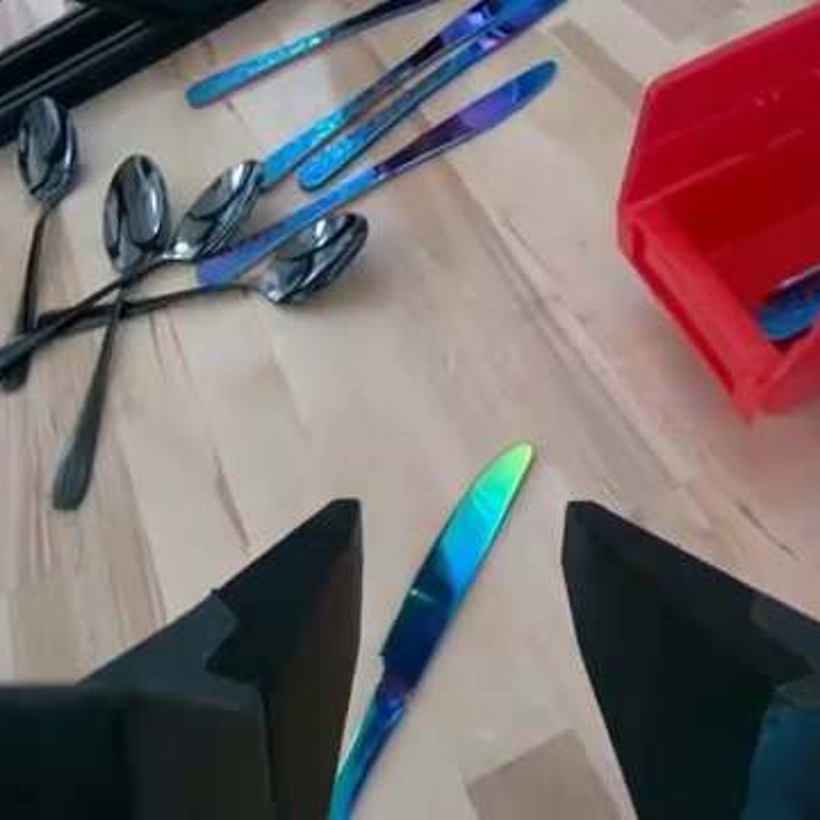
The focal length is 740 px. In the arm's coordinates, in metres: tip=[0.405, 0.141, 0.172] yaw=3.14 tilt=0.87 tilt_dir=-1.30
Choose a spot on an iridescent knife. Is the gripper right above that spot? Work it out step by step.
Iridescent knife: pixel (438, 595)
Going straight down, the gripper lands at: (585, 678)
Gap right in the image ≈ -0.053 m
Gap up in the image ≈ 0.033 m
Image right, in the arm's axes = (cos(yaw), sin(yaw)) = (cos(3.14), sin(3.14)) = (-1.000, 0.002)
Image up, in the arm's axes = (-sin(yaw), cos(yaw)) = (-0.002, -1.000)
Move = gap right * image right + gap up * image up = -0.053 * (-1.000, 0.002) + 0.033 * (-0.002, -1.000) = (0.053, -0.033) m
Target = tip + move = (0.405, 0.141) + (0.053, -0.033) = (0.458, 0.108) m
Length of the move = sqrt(0.053^2 + (-0.033)^2) = 0.062 m
Lined up (within 0.02 m)? 0.062 >= 0.02, so no
